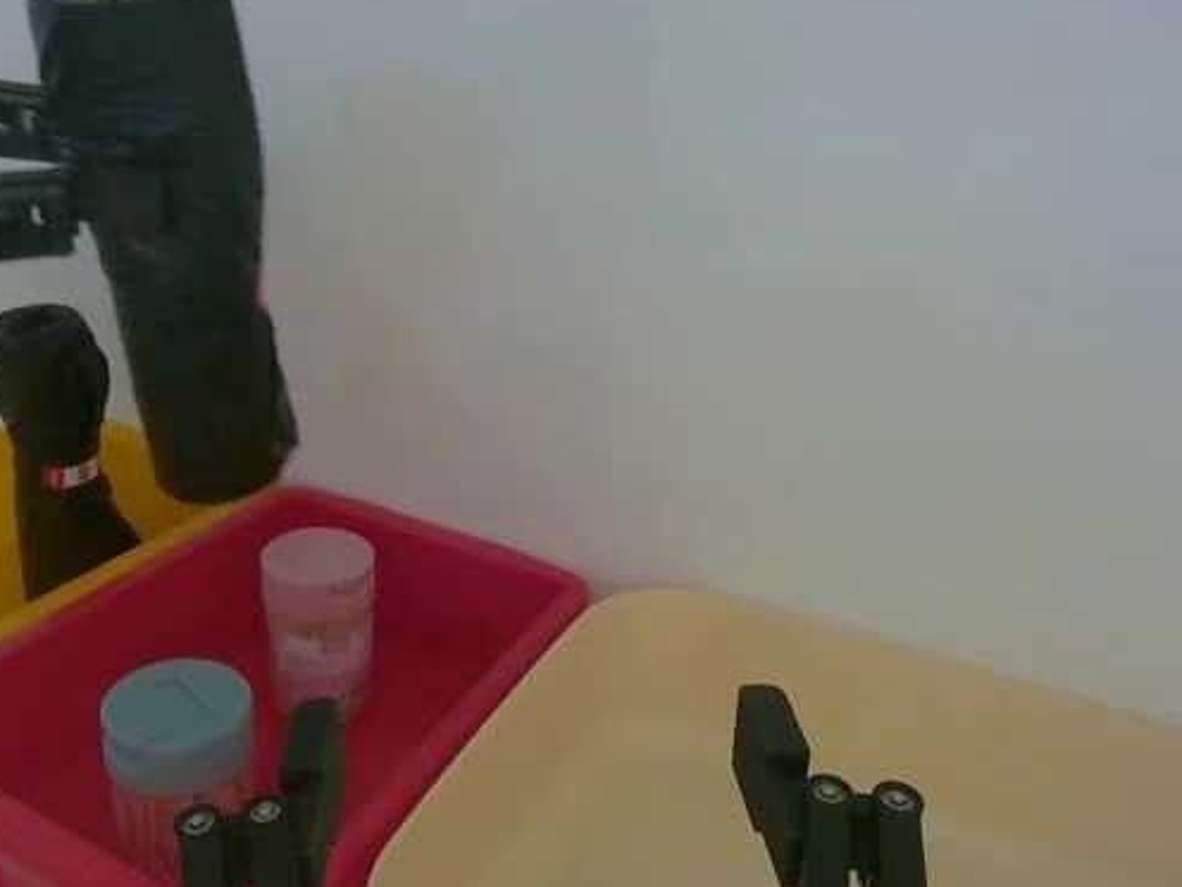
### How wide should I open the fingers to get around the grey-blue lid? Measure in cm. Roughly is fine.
Approx. 5 cm

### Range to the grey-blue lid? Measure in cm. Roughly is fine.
Approx. 31 cm

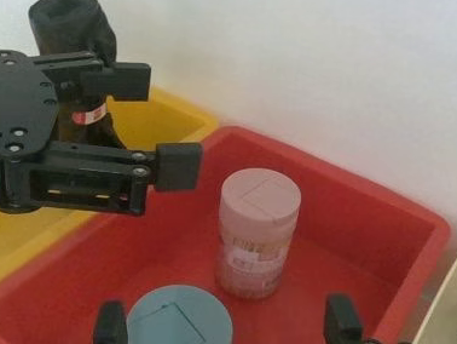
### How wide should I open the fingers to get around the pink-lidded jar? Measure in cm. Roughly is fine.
Approx. 4 cm

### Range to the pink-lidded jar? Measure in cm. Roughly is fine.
Approx. 29 cm

